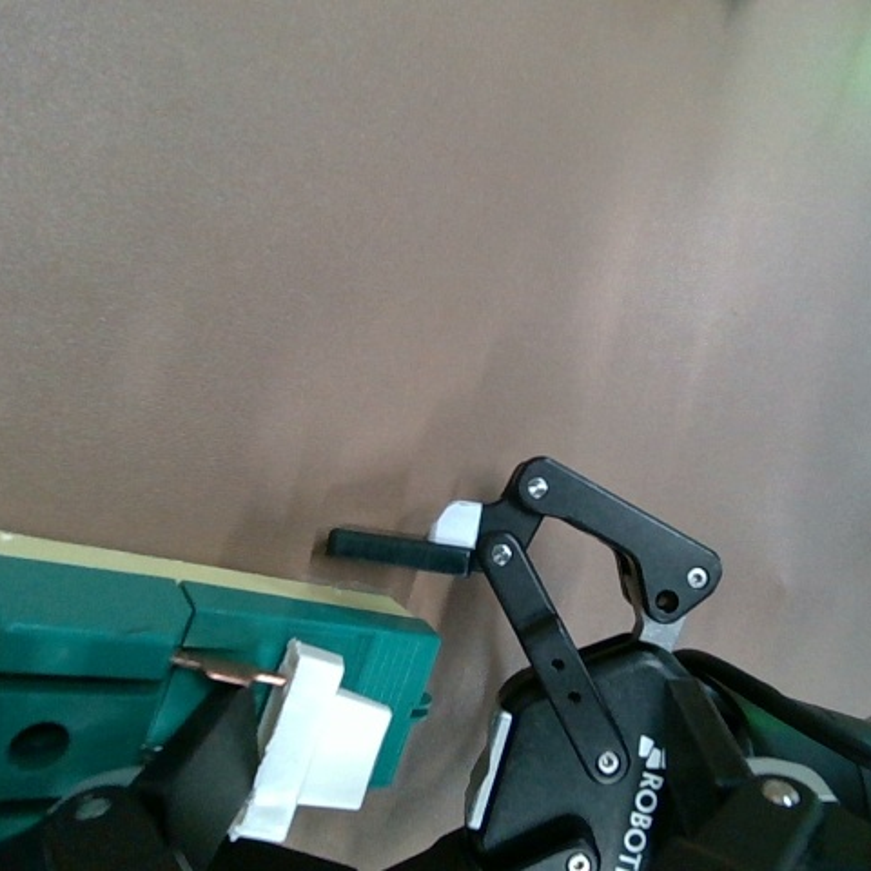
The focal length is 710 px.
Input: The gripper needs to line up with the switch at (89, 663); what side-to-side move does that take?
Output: Left by 2.5 inches.
